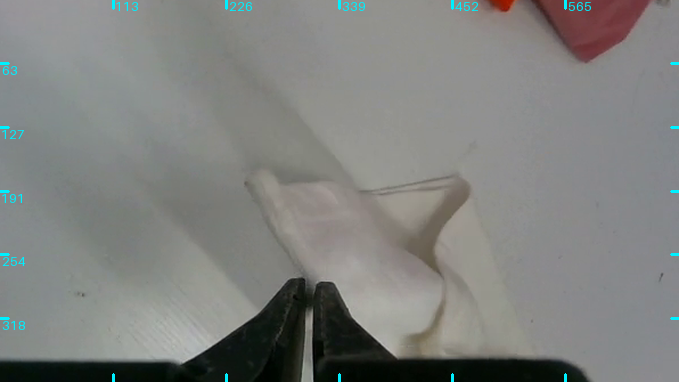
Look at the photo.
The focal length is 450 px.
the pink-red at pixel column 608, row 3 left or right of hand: Right
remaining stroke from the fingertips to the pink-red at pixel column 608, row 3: 27.1 cm
